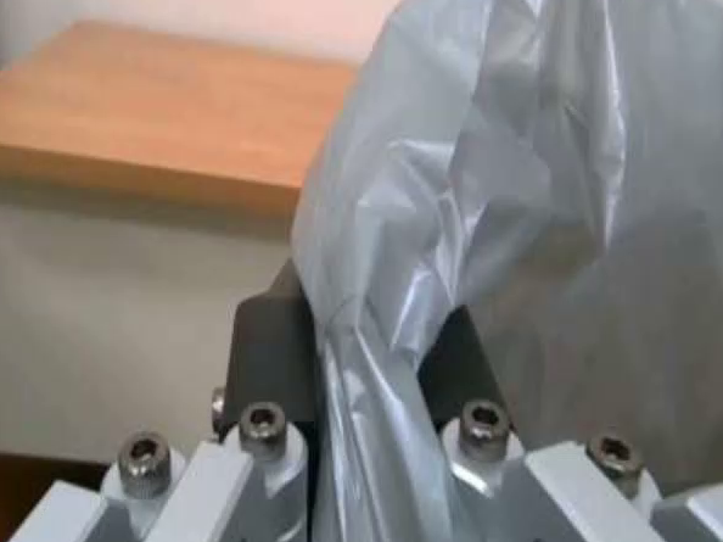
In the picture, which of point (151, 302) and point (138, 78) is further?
point (138, 78)

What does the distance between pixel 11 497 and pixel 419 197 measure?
0.410 meters

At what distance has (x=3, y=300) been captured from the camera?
317mm

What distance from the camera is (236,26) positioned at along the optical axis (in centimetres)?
60.9

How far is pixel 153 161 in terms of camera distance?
0.300 m

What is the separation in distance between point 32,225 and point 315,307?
25.6 centimetres

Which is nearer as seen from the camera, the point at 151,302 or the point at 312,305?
the point at 312,305

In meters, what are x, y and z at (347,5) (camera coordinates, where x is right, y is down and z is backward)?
(-0.016, -0.206, -0.621)

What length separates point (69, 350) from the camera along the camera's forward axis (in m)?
0.334

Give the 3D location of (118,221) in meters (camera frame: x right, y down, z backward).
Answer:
(-0.133, -0.021, -0.313)

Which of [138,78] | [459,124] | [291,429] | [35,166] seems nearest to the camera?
[291,429]

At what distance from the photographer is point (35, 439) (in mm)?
349

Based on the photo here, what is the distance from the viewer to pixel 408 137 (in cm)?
11.7

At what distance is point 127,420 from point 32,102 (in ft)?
0.516

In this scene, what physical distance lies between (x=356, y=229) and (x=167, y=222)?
231 millimetres

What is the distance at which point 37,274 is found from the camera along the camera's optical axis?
31.6 centimetres

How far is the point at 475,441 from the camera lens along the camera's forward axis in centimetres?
9.6
